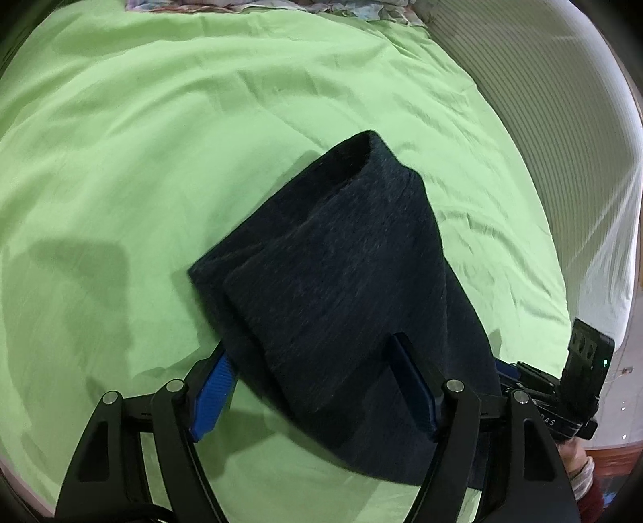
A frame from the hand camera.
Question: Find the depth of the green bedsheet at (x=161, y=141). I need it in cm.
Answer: 8.9 cm from the camera.

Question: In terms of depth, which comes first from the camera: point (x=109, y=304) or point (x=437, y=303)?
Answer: Looks like point (x=109, y=304).

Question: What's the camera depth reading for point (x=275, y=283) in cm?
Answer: Roughly 9.4 cm.

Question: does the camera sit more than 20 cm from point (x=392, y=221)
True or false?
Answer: False.

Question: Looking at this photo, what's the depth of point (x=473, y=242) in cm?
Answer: 18.9 cm or so.

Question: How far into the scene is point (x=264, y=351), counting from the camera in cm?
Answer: Looks like 9.9 cm.

